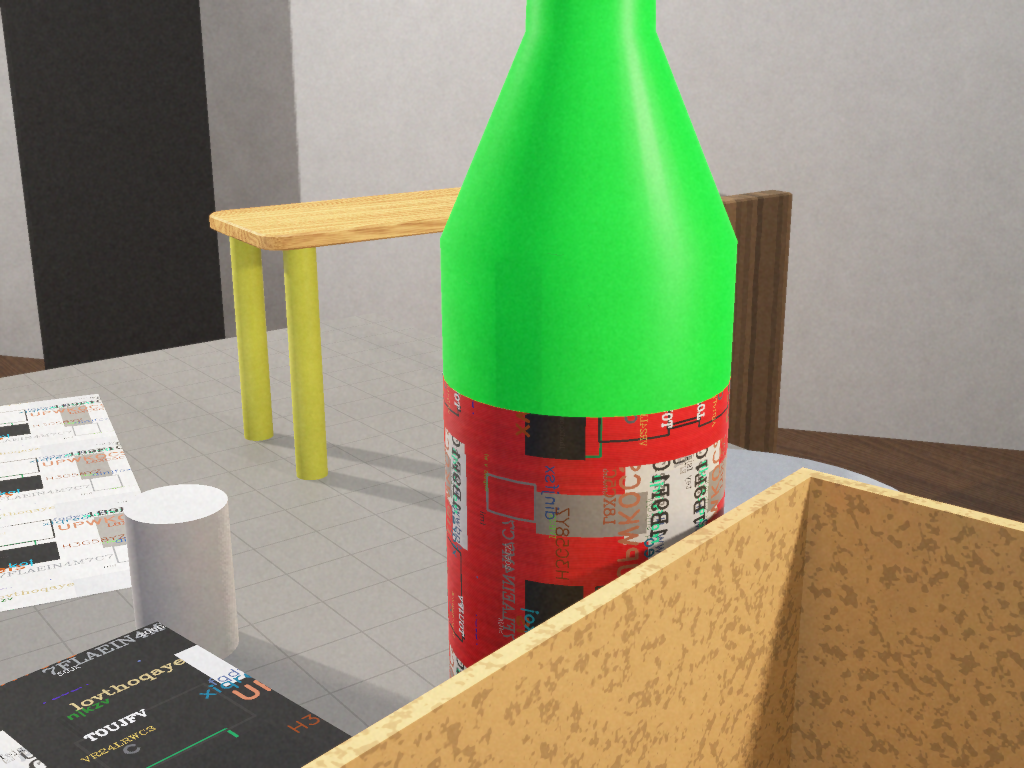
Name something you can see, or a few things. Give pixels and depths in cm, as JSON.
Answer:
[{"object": "cylinder", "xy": [183, 564], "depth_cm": 45.5}]

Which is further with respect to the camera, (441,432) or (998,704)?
(441,432)

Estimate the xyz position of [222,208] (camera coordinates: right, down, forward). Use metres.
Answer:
(-0.919, -0.557, 3.868)

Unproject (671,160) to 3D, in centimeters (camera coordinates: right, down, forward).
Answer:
(3.8, -5.3, 28.7)

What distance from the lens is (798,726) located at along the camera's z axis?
1.163 feet

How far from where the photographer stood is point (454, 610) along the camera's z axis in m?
0.33

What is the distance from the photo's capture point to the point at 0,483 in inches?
25.63

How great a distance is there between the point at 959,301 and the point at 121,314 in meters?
2.24

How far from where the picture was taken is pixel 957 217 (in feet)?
10.56

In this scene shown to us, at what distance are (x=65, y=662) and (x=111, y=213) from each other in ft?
9.63

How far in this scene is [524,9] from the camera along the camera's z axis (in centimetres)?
340.2

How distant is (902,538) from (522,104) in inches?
5.87

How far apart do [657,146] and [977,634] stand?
0.490 ft

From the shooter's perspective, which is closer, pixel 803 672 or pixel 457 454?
pixel 457 454

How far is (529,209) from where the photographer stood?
28.3 centimetres

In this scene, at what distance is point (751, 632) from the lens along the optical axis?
322mm

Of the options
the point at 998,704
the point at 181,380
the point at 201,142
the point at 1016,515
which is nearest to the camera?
the point at 998,704

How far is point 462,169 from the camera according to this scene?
3591 millimetres
